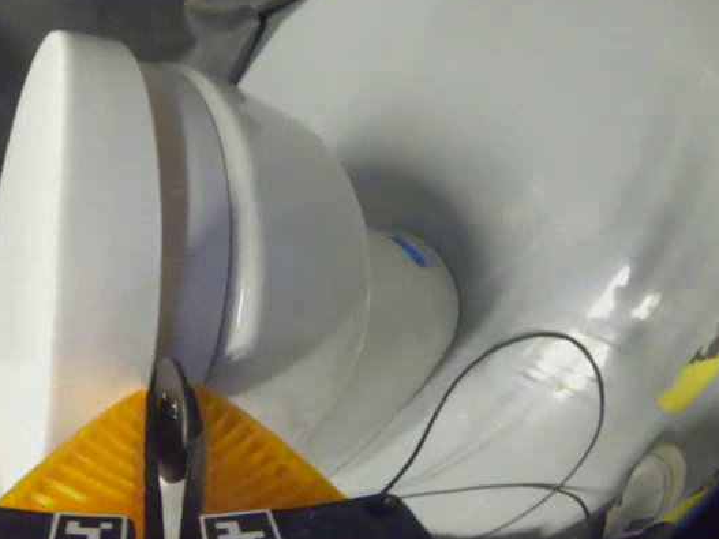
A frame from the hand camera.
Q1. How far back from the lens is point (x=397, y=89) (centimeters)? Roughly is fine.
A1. 61

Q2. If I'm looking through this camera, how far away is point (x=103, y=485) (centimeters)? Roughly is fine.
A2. 8

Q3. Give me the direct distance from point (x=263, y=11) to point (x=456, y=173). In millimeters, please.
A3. 729

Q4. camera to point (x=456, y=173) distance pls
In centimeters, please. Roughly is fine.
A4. 54

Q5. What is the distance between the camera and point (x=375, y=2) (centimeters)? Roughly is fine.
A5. 64

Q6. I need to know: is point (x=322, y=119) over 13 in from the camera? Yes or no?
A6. yes

